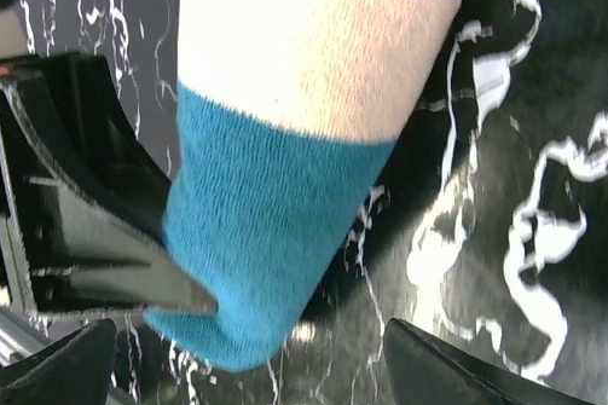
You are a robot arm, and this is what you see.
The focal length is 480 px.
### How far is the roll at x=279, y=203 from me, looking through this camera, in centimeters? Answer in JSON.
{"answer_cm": 16.8}

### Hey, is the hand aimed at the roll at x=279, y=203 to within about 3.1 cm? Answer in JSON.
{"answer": true}

